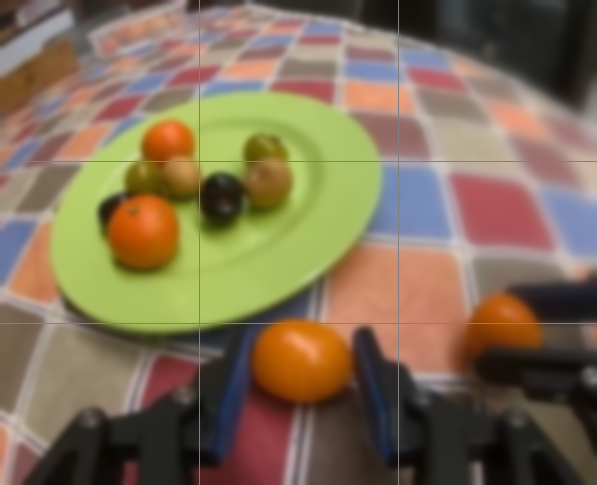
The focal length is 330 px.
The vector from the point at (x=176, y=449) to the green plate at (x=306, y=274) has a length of 9 cm.
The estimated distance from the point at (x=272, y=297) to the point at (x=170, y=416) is 7 cm.
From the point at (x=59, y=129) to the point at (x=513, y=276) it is 51 cm.
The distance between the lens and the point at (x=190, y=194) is 19 cm.
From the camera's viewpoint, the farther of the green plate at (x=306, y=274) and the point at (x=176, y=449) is the green plate at (x=306, y=274).
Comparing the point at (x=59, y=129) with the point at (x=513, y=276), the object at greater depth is the point at (x=59, y=129).
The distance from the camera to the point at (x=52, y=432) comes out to 11 cm.
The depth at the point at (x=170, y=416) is 7 cm.
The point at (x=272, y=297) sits 13 cm from the camera.
